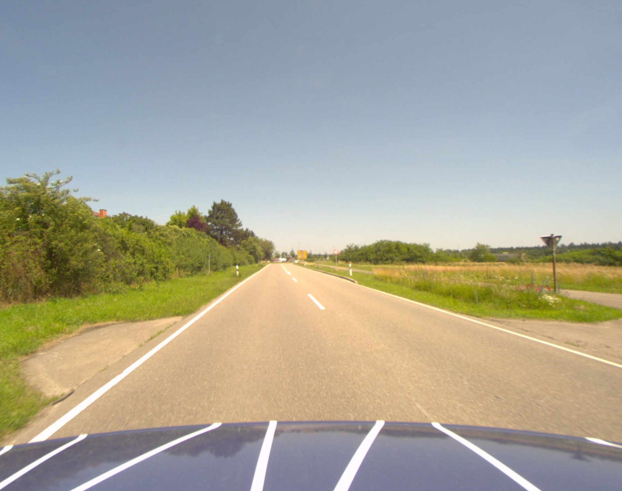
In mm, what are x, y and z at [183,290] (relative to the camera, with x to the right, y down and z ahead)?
(-6958, 2406, 16144)

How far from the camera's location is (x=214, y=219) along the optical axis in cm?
5796

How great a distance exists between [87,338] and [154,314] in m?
2.14

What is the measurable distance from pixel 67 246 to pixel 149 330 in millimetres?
6210

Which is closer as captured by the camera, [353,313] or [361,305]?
[353,313]

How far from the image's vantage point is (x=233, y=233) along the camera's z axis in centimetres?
6341

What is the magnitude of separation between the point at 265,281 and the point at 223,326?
593 inches

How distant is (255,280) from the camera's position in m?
23.4

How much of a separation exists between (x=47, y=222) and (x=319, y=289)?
12364 mm

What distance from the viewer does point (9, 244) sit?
30.0 ft

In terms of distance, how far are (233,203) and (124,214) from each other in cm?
3319

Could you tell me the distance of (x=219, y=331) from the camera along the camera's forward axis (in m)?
7.12

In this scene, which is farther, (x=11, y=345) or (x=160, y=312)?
(x=160, y=312)

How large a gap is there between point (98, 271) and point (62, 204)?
9.48 ft

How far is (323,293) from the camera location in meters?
15.1

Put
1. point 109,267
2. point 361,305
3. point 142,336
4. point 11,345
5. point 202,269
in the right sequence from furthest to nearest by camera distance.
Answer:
point 202,269
point 109,267
point 361,305
point 142,336
point 11,345

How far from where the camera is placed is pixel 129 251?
673 inches

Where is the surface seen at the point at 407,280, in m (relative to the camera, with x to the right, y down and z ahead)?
(5.06, 1.92, 17.88)

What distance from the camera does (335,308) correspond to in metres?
10.5

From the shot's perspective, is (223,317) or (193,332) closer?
(193,332)

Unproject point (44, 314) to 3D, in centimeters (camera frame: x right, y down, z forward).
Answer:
(-776, 200, 820)

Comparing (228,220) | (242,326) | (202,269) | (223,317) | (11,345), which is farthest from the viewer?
(228,220)

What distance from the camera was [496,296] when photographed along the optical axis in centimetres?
1147
